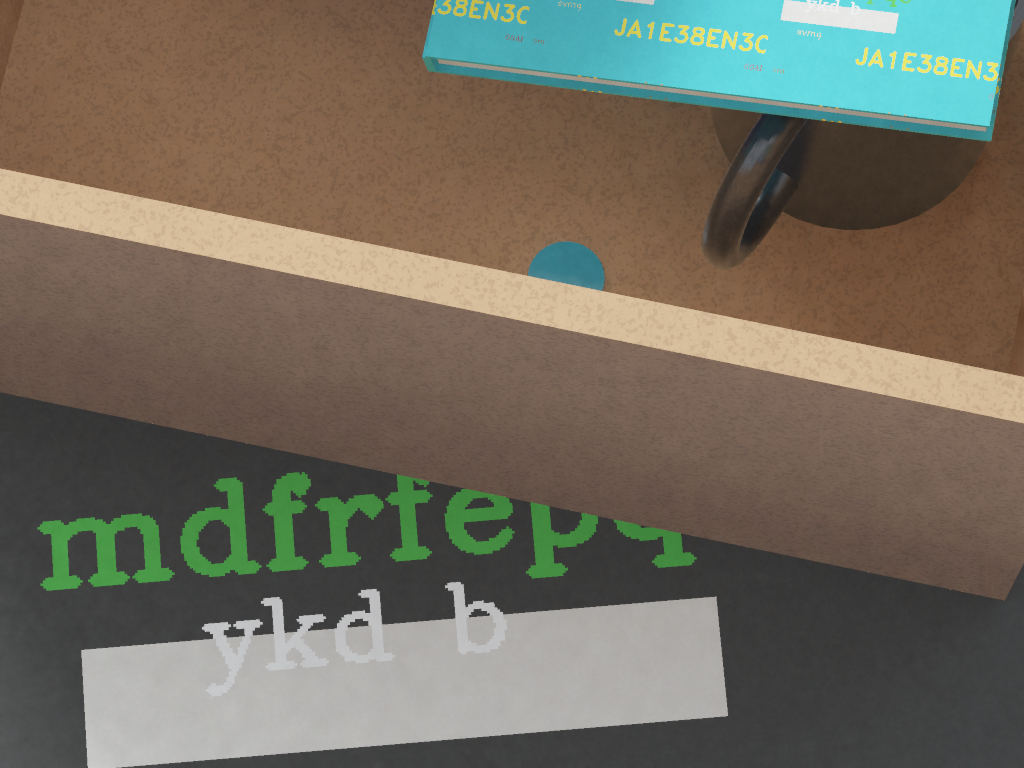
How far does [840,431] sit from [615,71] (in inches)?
4.23

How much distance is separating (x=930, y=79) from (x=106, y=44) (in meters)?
0.250

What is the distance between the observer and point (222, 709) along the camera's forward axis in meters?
1.028

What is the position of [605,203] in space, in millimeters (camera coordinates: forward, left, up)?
(1060, -25, 48)

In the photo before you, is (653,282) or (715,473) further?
(653,282)

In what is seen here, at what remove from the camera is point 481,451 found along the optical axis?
100.0cm

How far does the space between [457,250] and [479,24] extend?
0.110 metres

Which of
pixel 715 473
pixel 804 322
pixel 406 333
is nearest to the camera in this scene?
pixel 406 333

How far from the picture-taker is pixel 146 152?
1.065 metres

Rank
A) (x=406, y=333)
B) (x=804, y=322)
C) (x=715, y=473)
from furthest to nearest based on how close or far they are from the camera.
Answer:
(x=804, y=322), (x=715, y=473), (x=406, y=333)

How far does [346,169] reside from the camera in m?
1.063

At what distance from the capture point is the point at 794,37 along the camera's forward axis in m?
0.945

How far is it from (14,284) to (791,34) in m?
0.194

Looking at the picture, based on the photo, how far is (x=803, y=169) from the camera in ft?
3.342

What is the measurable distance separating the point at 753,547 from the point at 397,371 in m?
0.138

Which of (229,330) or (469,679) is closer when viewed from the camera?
(229,330)

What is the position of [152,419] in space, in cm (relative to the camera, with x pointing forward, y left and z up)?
(104.3, 9.4, -0.9)

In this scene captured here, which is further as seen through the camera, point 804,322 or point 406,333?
point 804,322

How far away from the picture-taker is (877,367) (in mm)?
874

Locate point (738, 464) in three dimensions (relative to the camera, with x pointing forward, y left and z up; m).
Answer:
(0.957, -0.055, -0.019)

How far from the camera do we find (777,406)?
0.900 metres

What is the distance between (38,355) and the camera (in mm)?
1003

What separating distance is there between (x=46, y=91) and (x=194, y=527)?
127 mm
